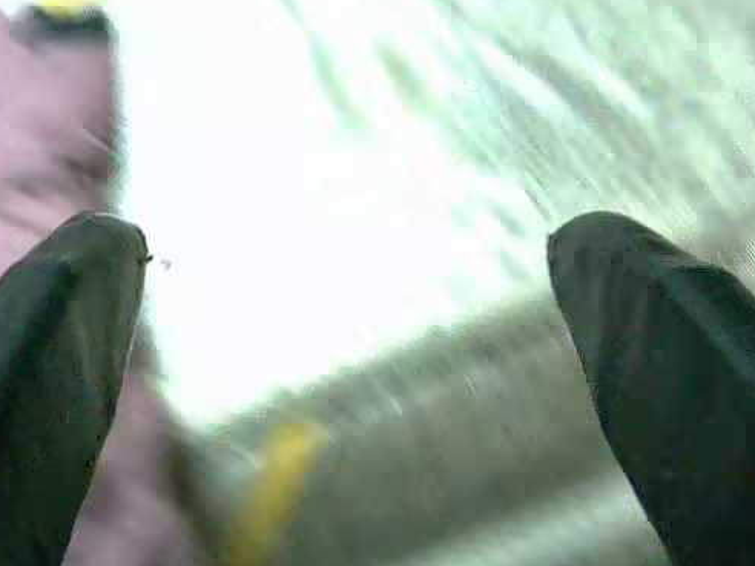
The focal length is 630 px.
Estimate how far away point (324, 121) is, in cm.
24.3
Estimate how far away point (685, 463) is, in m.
0.070
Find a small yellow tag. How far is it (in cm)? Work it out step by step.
Position in the image: (273, 480)
Endpoints: (253, 487), (295, 507)
Size in pixels = √((295 − 253)² + (507 − 487)²) = 47 px
Physical size ≈ 1.3 cm
Distance from the camera = focal length × physical size / size in pixels = 630 × 1.3 / 47 = 17.4 cm
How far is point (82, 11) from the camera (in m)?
0.353
